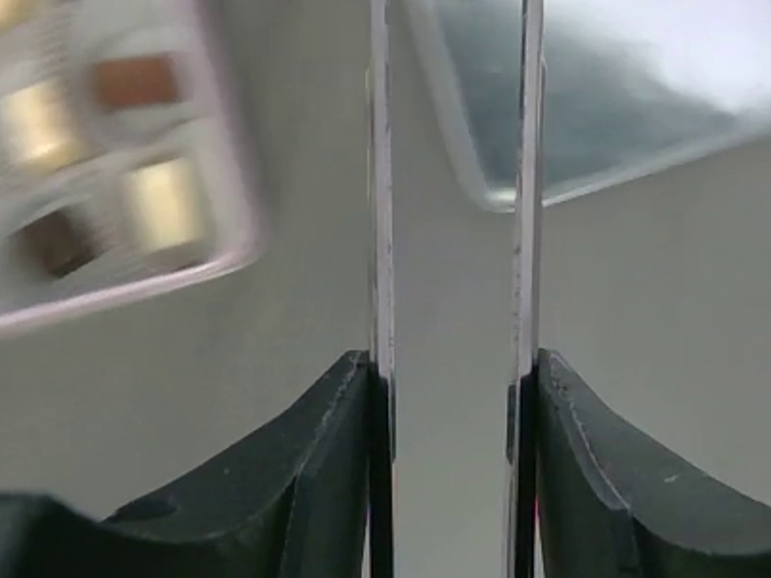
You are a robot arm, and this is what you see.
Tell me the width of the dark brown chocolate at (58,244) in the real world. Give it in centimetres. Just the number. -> 2.6
